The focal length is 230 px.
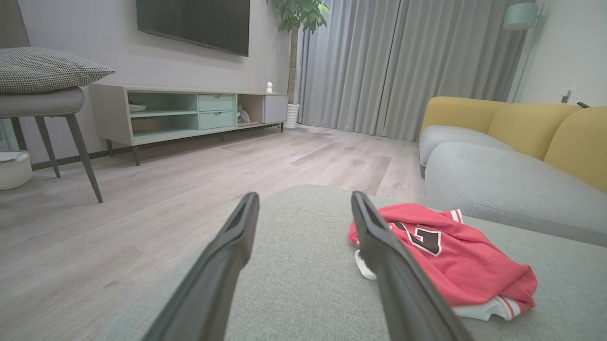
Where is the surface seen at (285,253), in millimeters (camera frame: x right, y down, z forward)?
(-23, 95, 302)

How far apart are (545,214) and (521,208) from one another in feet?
0.174

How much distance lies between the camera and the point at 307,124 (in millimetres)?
4052

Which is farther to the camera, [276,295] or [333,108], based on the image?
[333,108]

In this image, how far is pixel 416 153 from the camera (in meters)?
2.638

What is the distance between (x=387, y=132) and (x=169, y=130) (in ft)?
9.739

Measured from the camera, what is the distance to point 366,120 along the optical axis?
143.74 inches

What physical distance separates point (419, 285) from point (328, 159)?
6.736ft

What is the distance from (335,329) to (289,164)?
167.3cm

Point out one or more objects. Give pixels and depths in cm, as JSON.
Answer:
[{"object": "TV", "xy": [195, 21], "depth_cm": 187.7}, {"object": "console", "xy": [190, 112], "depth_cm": 180.9}]

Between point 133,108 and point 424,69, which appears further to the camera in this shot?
point 424,69

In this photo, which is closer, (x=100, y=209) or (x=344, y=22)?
(x=100, y=209)

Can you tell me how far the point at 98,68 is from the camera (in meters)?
0.933

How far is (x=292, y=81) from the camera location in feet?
10.657

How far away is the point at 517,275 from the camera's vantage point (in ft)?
0.701

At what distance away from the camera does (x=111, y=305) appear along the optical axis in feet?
1.950

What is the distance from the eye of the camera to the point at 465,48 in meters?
2.893

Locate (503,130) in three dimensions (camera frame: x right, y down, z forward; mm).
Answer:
(1722, -427, 1928)
